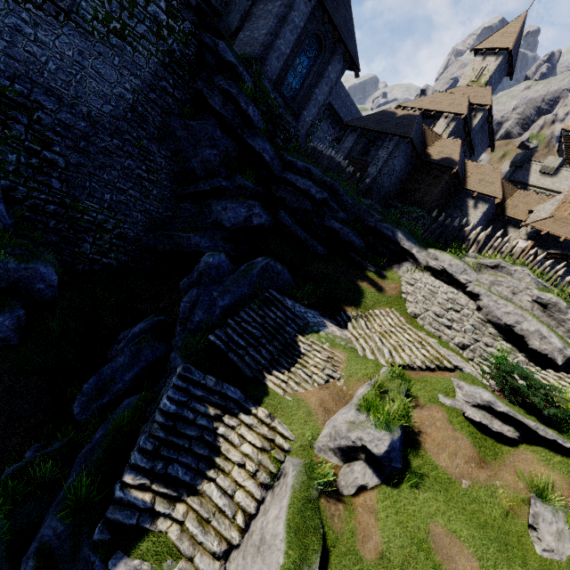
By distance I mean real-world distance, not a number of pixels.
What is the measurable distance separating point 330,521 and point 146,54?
1848 centimetres

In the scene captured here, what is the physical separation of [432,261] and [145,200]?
53.4 ft

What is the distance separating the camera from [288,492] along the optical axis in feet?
22.4

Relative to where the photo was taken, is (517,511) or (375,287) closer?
(517,511)

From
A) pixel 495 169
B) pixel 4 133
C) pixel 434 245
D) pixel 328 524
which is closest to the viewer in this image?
pixel 328 524

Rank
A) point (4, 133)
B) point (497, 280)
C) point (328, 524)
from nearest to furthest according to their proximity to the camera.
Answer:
point (328, 524) → point (4, 133) → point (497, 280)

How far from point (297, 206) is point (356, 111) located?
92.3 feet

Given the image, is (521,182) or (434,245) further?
(521,182)

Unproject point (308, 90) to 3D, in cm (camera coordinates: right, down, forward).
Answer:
(150, -1241, 1817)

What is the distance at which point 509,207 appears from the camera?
80.5 feet

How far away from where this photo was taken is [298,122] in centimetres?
1869

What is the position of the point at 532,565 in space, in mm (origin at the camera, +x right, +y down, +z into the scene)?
(5583, 6327, 6438)

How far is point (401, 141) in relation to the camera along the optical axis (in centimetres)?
2216

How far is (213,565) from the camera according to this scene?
6.18 meters

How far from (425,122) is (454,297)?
25.4m

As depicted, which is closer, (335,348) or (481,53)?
(335,348)

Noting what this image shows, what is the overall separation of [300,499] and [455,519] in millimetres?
3886

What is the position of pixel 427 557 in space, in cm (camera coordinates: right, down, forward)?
(324, 617, 646)

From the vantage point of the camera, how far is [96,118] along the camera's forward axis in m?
12.8

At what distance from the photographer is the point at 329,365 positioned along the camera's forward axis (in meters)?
10.8

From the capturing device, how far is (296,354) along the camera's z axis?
1112 cm

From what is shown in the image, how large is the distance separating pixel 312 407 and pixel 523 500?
19.2ft

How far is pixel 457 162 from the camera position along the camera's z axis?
72.1 ft
